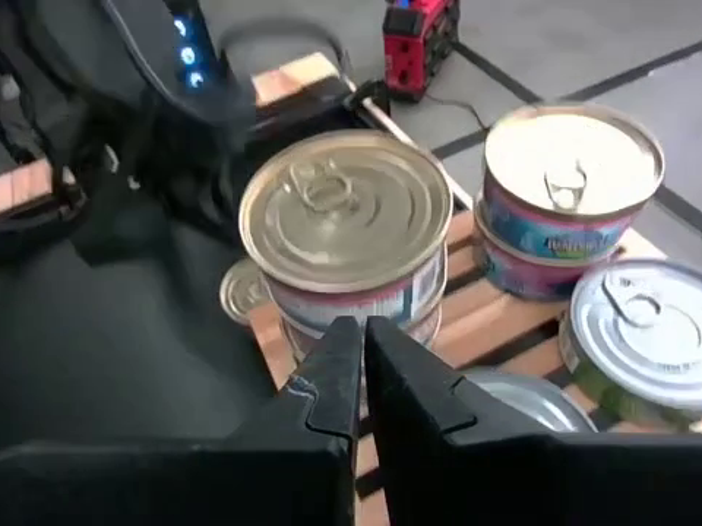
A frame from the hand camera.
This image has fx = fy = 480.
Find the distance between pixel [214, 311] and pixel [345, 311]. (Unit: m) 0.374 m
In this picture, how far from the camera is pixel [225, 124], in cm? Close to 29.2 cm.
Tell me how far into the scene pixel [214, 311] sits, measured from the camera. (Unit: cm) It's 52.5 cm away.
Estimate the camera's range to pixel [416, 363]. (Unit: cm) 8.0 cm or so.
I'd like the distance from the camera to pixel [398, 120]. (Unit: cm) That's 210.0 cm.
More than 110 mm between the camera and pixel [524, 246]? yes
